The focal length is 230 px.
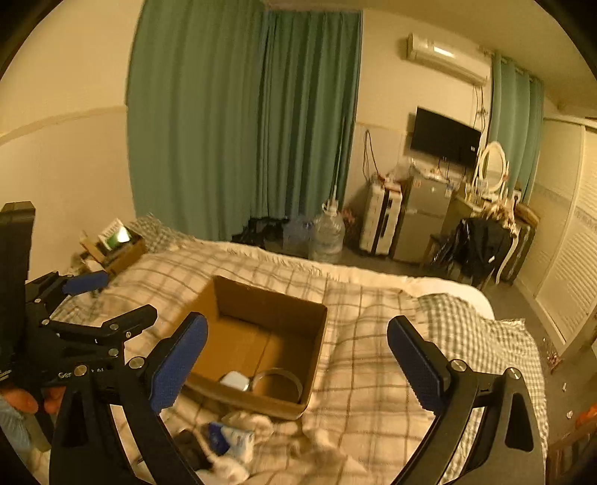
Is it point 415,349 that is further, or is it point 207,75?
point 207,75

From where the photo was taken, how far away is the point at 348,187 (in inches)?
86.61

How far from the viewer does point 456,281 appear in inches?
49.56

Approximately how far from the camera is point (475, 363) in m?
0.301

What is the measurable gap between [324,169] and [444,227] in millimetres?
1308

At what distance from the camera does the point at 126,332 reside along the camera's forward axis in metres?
0.121

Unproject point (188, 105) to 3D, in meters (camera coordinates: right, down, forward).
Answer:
(-0.625, -0.822, 1.008)

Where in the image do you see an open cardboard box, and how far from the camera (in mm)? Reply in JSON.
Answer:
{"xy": [228, 295], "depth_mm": 418}

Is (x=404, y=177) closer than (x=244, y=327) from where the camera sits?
No

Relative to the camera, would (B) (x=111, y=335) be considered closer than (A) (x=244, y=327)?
Yes

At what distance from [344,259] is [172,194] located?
4.690 ft

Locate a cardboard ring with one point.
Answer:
[278, 384]

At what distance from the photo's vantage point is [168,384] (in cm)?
7.1

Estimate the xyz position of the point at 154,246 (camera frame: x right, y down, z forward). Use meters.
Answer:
(-0.485, -0.015, 0.667)

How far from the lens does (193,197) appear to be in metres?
1.326

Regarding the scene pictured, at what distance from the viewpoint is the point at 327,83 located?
1.777 metres

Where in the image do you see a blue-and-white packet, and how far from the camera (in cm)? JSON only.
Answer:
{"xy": [228, 437], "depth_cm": 23.6}

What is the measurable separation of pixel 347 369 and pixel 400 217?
5.738 ft

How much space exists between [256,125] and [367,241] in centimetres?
155.5

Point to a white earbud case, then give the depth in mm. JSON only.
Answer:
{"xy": [234, 381], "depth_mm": 327}

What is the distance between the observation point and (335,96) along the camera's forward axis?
1.808 metres
